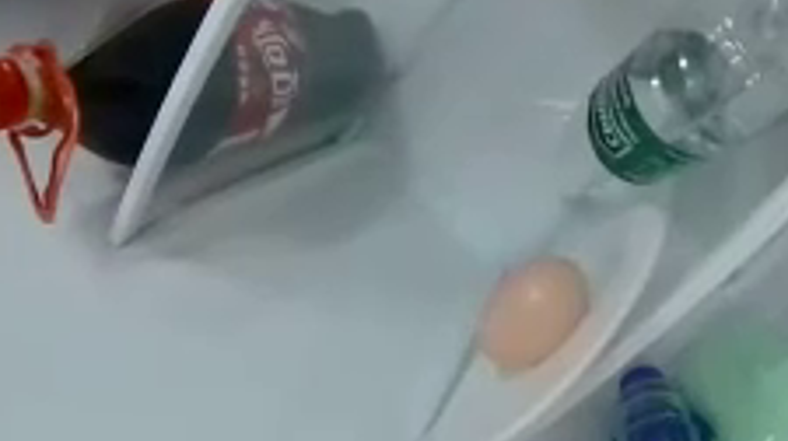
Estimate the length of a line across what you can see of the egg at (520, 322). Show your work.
Real size ≈ 5.7 cm
Endpoints: (487, 356), (576, 267)
Size in the image = √((576 − 487)² + (356 − 267)²) = 126 px
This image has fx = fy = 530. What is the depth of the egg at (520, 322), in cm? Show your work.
Distance from the camera = focal length × real size / size in the image = 530 × 5.7 / 126 = 24.0 cm
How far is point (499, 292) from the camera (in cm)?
23.9
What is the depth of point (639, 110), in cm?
22.3
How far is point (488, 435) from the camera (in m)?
0.211
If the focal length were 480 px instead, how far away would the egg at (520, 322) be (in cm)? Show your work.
Distance from the camera = focal length × real size / size in the image = 480 × 5.7 / 126 = 21.7 cm
